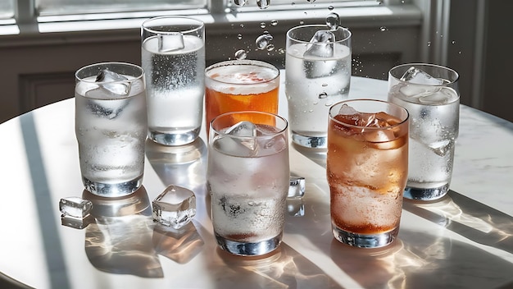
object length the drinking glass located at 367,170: 13.3 cm
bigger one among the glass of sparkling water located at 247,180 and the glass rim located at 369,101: the glass of sparkling water
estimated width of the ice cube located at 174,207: 3.8 cm
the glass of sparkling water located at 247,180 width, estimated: 7.1 cm
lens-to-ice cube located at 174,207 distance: 121.3 cm
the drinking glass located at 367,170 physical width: 7.1 cm
